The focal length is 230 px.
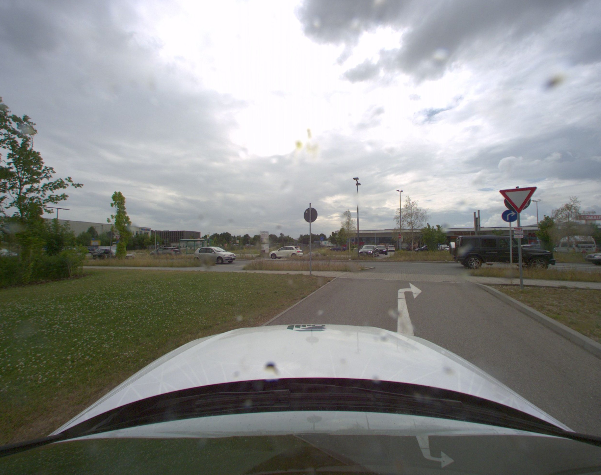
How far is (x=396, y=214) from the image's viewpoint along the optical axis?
109ft

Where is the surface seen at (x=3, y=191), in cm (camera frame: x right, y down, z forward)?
(-1090, -169, 871)

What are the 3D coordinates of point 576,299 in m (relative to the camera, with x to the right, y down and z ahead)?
(6.79, 1.49, 5.66)

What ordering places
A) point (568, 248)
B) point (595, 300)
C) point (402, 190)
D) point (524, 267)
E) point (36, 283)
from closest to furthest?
point (595, 300) → point (36, 283) → point (524, 267) → point (568, 248) → point (402, 190)

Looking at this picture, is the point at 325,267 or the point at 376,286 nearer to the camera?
the point at 376,286

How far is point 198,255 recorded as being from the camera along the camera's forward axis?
61.0ft

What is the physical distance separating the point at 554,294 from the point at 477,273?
4.12 metres

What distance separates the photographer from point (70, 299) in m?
5.84

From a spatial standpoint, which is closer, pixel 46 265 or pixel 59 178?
pixel 46 265

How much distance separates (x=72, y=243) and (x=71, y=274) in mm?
2625

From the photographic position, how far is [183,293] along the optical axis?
6469mm

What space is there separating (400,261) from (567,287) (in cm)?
1162

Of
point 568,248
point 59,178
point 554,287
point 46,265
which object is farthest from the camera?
point 568,248

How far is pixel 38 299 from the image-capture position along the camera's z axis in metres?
5.85

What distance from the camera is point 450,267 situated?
14.9 metres

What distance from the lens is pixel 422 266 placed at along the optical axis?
15.1m

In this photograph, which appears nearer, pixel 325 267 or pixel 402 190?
pixel 325 267

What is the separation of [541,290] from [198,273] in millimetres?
11904

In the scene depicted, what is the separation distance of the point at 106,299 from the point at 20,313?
1335 millimetres

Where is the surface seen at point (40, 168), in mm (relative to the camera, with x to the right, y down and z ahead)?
(-10560, -2751, 9609)

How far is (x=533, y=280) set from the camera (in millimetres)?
8613

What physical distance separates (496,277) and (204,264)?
17.3m

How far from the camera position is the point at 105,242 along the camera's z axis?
3155 inches
